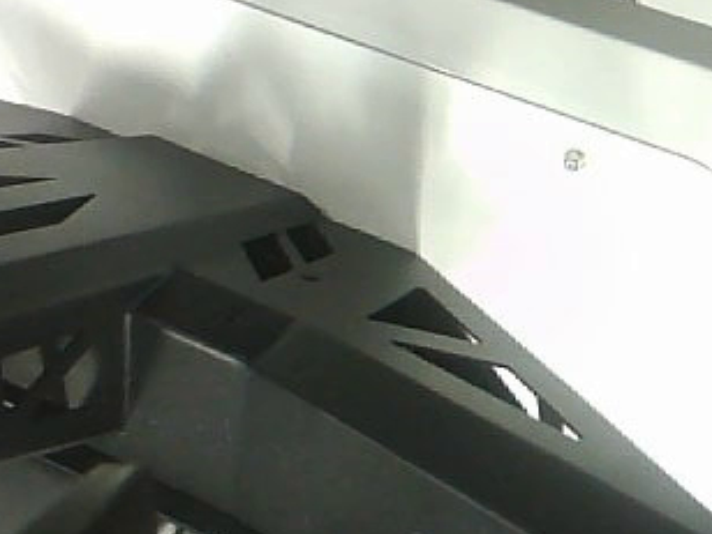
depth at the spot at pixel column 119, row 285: 344 mm
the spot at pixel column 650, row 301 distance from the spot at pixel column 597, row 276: 22 mm
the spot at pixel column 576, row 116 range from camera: 403 mm
